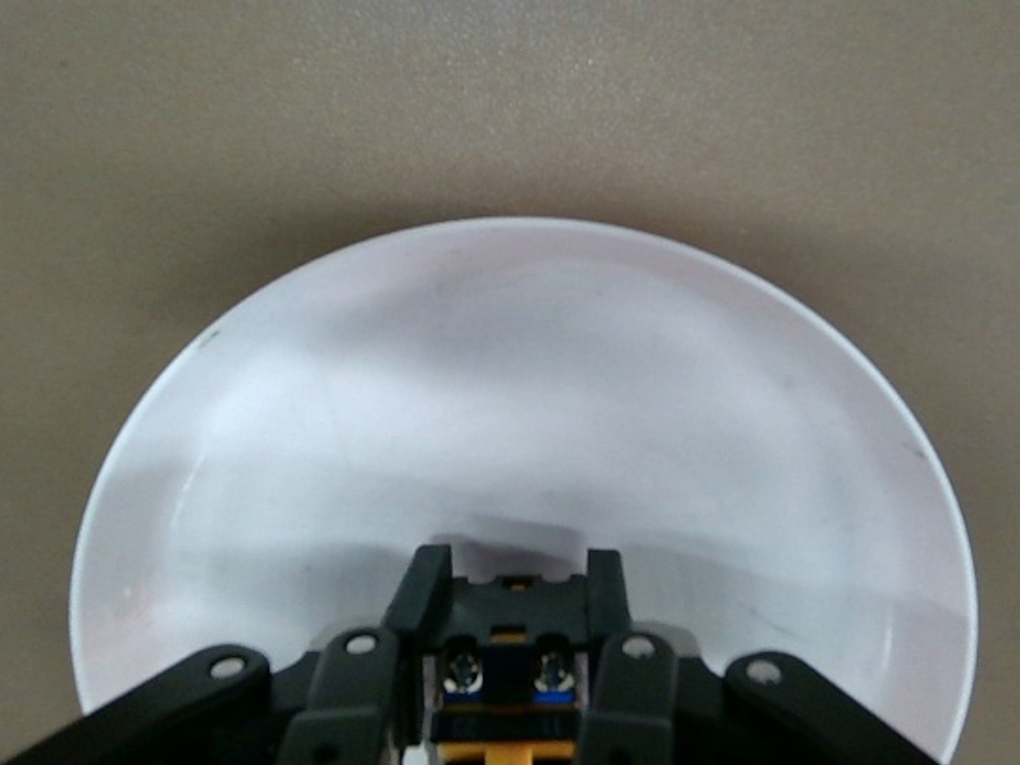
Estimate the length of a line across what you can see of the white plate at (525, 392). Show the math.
Real size ≈ 16.2 cm
Opposite edges: (110, 452), (955, 502)
Size in the image = sqrt((955 - 110)^2 + (502 - 452)^2) = 846 px
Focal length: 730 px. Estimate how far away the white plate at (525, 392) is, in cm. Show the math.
Depth = focal length * real size / size in the image = 730 * 16.2 / 846 = 14.0 cm
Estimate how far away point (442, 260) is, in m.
0.138
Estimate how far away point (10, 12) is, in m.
0.139
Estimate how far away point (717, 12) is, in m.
0.140
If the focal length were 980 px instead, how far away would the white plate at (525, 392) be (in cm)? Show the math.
Depth = focal length * real size / size in the image = 980 * 16.2 / 846 = 18.8 cm
